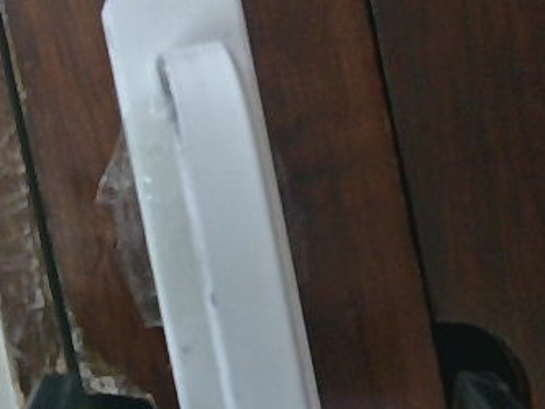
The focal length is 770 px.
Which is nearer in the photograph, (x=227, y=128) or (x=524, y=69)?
(x=227, y=128)

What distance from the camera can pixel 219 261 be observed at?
0.133 meters

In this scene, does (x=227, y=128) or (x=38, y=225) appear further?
(x=38, y=225)

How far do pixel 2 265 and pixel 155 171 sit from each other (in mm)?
39

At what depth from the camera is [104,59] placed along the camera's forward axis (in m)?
0.165

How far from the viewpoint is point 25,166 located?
16.3 cm

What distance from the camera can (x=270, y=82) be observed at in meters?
0.171

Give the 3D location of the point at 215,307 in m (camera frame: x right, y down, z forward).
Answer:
(-0.010, 0.018, 0.133)

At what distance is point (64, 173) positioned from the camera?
0.538 ft

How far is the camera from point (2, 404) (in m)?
0.168

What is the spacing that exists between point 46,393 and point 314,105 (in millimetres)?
84

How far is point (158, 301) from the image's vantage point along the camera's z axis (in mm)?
165

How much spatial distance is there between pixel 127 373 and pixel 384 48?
9.2cm

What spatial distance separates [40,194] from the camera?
0.537 feet

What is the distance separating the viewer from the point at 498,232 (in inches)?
7.05

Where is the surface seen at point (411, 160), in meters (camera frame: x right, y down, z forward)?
(0.031, -0.010, 0.176)

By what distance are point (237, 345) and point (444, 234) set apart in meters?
0.065

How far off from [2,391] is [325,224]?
0.082 meters

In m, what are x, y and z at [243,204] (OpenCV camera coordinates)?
(-0.005, 0.000, 0.135)

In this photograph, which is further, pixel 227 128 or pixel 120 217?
pixel 120 217

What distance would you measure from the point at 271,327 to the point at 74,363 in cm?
5.4
